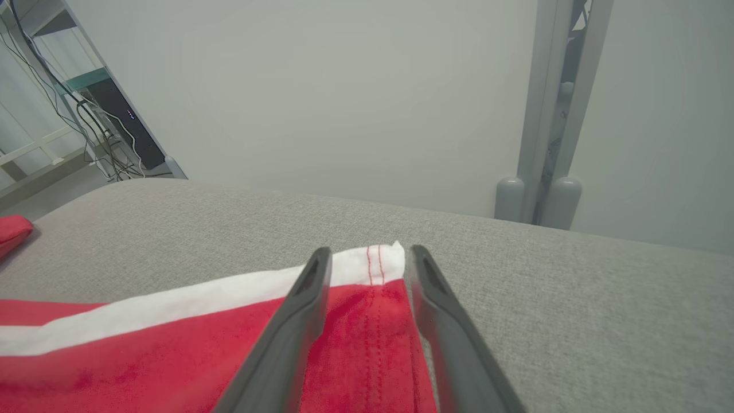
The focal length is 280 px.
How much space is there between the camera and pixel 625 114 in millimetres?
320

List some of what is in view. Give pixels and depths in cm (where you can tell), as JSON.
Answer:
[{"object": "metal post", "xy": [544, 114], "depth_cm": 35.9}, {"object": "garment", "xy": [143, 355]}]

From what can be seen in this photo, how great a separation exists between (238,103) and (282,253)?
0.53 meters

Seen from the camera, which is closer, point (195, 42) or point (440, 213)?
point (440, 213)

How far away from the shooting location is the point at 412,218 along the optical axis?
0.688 feet

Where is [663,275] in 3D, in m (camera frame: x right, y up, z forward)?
(0.148, -0.023, 0.134)

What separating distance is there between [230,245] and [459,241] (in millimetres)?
166

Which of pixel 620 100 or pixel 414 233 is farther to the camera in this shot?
pixel 620 100

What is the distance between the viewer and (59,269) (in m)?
0.24

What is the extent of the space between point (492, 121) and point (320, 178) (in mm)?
368

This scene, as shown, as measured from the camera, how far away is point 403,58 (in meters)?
0.39

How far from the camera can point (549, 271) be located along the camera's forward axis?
0.15 metres

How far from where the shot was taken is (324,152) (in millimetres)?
573

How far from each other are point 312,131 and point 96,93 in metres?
1.40

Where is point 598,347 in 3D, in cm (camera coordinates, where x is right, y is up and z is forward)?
(9.4, -4.8, 11.1)

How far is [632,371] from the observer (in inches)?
3.99

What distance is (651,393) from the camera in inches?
3.71

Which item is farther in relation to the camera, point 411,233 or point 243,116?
point 243,116
